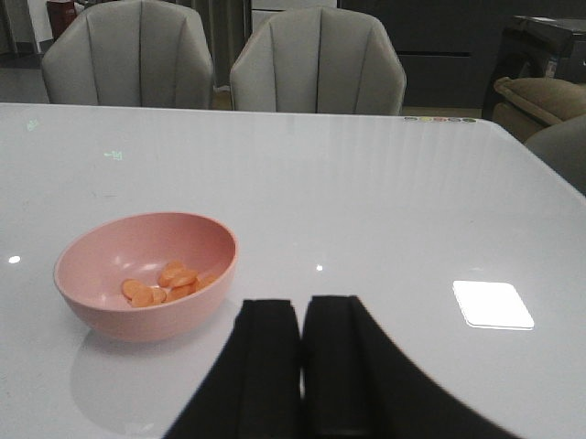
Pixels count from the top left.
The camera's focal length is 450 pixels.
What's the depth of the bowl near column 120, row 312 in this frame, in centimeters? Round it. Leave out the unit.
30
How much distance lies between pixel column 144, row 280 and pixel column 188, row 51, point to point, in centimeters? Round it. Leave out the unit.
100
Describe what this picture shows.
A pink bowl holding a few orange pieces sits on a shiny white table, with a small white square nearby, chairs behind and dark gripper fingers in the foreground.
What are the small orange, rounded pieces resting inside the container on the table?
Probably carrot slices
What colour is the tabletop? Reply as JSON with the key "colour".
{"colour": "white"}
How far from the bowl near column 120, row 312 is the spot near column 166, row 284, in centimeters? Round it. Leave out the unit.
10
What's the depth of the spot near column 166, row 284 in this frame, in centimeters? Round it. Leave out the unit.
40
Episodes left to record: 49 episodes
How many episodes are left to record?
There are 49 episodes left to record.
